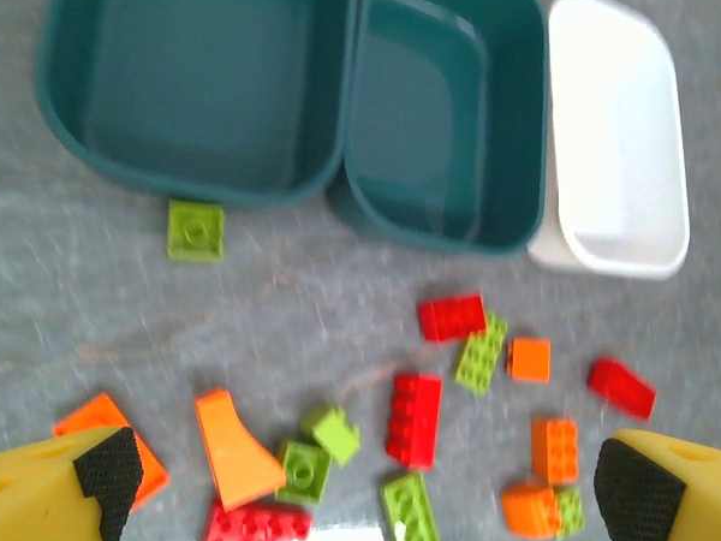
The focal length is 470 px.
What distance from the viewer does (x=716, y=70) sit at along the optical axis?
60.8cm

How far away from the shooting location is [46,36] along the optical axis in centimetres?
23.2

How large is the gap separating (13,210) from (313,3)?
0.257 m

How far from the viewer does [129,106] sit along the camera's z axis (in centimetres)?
30.5

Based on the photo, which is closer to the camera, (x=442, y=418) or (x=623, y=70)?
(x=442, y=418)

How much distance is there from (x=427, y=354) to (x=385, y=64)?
24.0 centimetres

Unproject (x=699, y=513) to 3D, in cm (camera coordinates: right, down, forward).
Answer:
(4.8, 3.5, 6.6)

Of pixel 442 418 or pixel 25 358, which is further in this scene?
pixel 442 418

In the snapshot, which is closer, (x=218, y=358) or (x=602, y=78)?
(x=218, y=358)

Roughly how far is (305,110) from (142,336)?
193 mm

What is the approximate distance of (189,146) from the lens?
317 mm

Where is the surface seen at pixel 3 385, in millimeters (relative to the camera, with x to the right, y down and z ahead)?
(-199, 64, 260)

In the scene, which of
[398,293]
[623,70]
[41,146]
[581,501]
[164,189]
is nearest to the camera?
[164,189]

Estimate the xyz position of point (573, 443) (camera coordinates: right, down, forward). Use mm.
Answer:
(182, 147, 398)

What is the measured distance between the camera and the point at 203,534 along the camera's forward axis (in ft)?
0.953

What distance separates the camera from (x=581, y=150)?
47.7 centimetres

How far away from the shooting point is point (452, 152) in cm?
40.8

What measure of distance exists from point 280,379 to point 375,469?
0.322 ft

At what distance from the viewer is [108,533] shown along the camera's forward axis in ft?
0.274

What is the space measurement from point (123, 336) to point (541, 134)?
0.330m

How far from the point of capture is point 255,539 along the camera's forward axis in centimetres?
28.6

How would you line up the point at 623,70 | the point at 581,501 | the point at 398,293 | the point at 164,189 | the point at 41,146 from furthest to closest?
the point at 623,70
the point at 581,501
the point at 398,293
the point at 41,146
the point at 164,189

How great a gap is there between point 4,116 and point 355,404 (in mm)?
288
